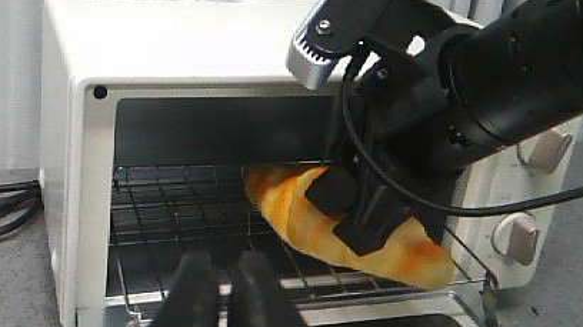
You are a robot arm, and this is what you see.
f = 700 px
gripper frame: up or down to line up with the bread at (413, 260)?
Down.

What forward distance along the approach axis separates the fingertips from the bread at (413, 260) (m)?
0.286 m.

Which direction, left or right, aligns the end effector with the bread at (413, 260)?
Right.

